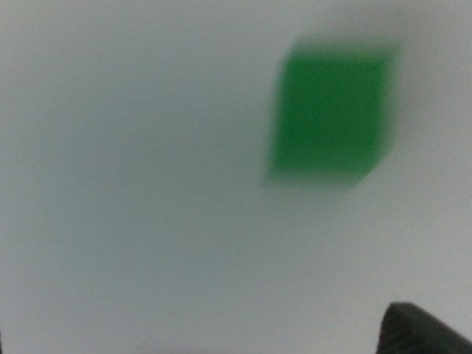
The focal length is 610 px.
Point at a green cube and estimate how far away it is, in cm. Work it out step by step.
Pixel: (330, 129)
Endpoints: (277, 107), (385, 117)
Size in the image = √((385 - 277)² + (117 - 107)²) = 108 px
Real size ≈ 4.9 cm
Distance from the camera = focal length · real size / size in the image = 610 · 4.9 / 108 = 27.7 cm
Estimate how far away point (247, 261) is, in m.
0.33
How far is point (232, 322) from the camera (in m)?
0.32
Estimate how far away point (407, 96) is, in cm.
32.9
